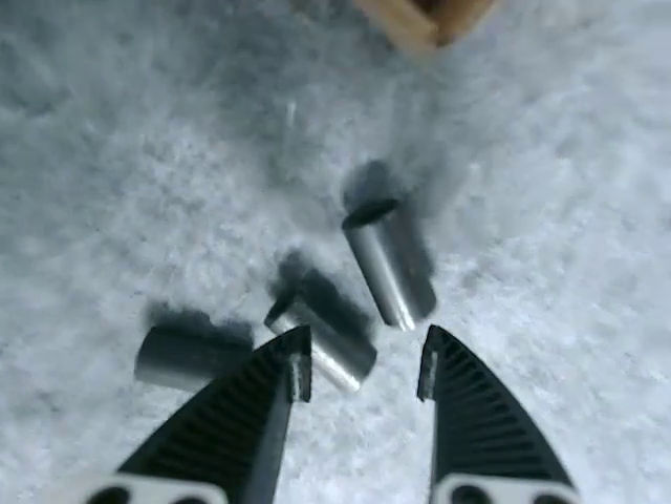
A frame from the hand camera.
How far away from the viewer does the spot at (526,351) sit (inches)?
6.3in.
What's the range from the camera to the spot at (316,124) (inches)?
5.3in.
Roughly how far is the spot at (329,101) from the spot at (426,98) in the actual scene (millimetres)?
27mm.
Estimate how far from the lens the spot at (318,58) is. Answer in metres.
0.128m.
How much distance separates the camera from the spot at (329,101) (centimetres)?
13.2cm.
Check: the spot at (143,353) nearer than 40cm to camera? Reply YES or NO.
YES.
